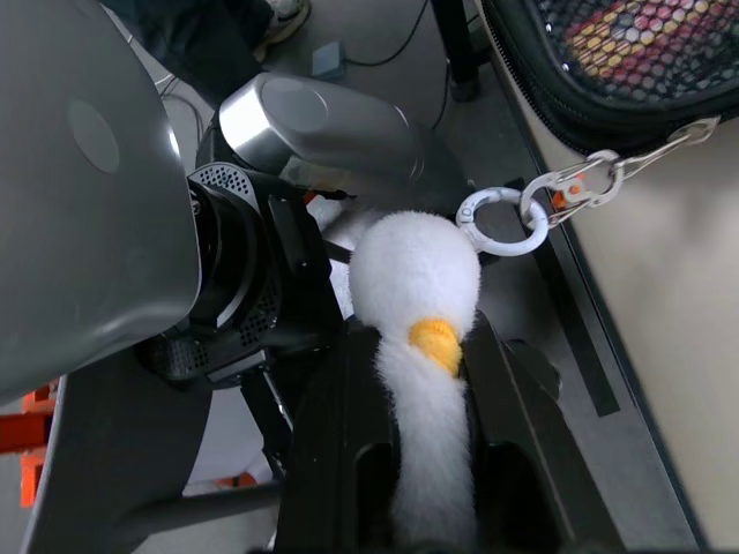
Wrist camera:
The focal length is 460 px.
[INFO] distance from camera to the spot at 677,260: 6.6in.
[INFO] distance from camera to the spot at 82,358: 4.6in.
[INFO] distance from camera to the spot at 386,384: 2.7in.
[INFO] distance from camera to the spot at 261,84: 12.2in.
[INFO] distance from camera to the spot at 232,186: 10.1in.
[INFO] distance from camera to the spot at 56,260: 4.1in.
